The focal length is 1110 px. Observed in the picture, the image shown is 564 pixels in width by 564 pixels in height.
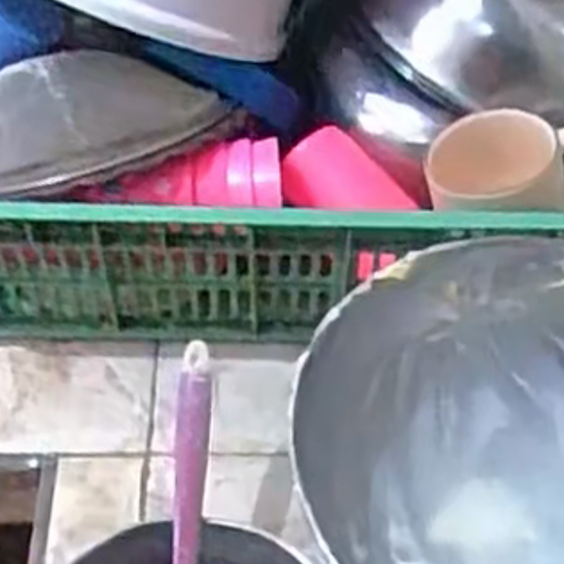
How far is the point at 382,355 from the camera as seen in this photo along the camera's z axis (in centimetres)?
69.4

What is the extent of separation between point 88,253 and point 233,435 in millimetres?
153

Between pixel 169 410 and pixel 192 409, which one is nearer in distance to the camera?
pixel 192 409

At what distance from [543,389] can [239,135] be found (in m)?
0.260

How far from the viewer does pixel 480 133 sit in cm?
72.1

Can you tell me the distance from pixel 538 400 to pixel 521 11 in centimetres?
26.9

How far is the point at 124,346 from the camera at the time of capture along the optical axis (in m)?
0.779

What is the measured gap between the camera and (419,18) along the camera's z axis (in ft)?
2.616

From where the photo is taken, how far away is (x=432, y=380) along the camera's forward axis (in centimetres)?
70.1

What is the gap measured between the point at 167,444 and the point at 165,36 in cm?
26.3

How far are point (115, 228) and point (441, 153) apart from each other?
0.713 ft

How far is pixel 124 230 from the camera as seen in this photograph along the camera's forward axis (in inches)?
26.77

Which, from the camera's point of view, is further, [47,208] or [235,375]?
[235,375]

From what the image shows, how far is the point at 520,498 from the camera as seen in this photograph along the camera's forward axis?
68.4 centimetres

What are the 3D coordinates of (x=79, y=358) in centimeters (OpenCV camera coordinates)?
(-14.0, 5.4, 77.3)

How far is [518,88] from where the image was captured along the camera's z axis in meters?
0.789

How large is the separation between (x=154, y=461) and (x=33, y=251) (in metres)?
0.158

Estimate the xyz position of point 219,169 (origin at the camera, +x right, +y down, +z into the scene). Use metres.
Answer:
(-0.040, -0.073, 0.728)

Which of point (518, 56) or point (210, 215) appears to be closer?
point (210, 215)

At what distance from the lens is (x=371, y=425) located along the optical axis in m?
0.679

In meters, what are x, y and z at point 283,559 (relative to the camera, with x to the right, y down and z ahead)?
(0.001, 0.172, 0.680)
